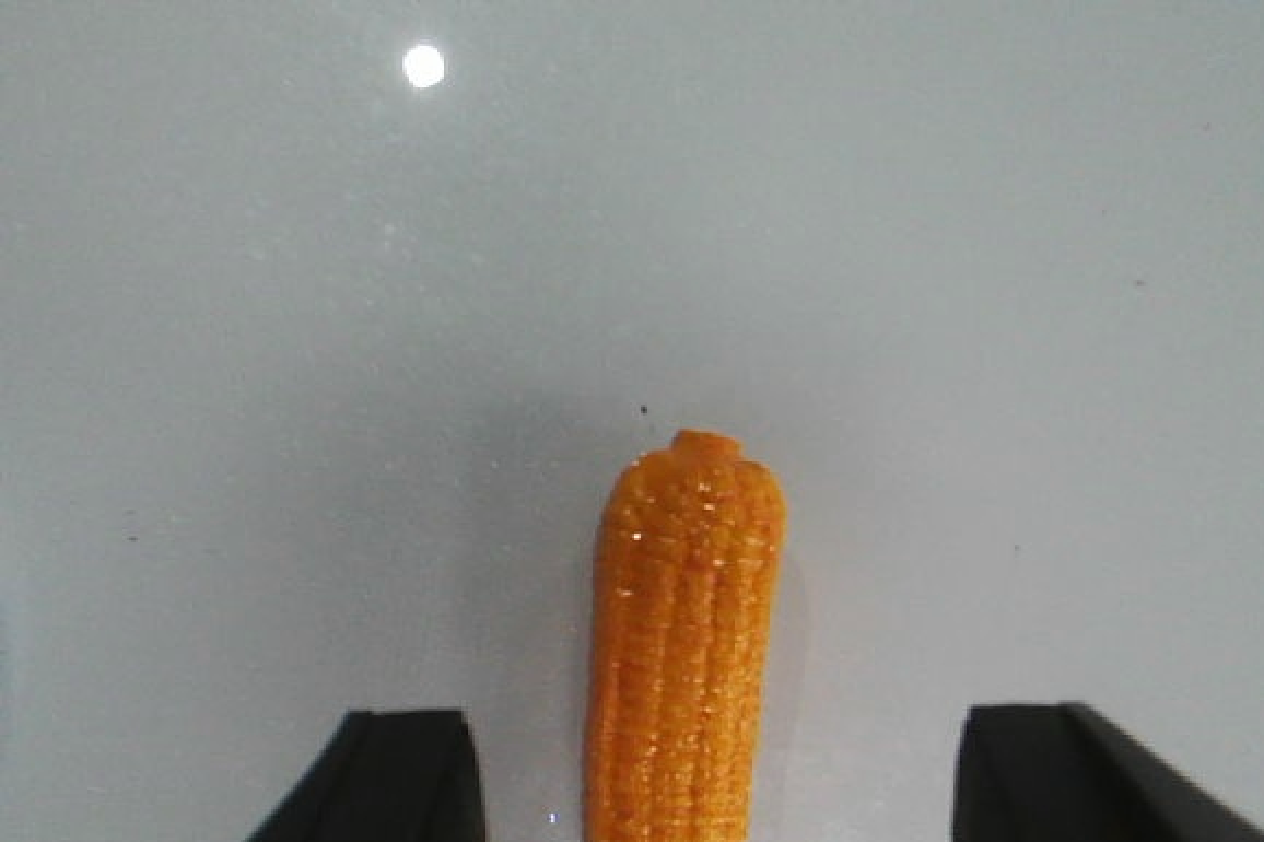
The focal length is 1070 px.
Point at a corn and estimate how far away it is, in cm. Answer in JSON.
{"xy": [692, 519], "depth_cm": 25.1}
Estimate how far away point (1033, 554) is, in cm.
29.5
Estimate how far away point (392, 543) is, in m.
0.290
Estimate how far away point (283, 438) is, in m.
0.292
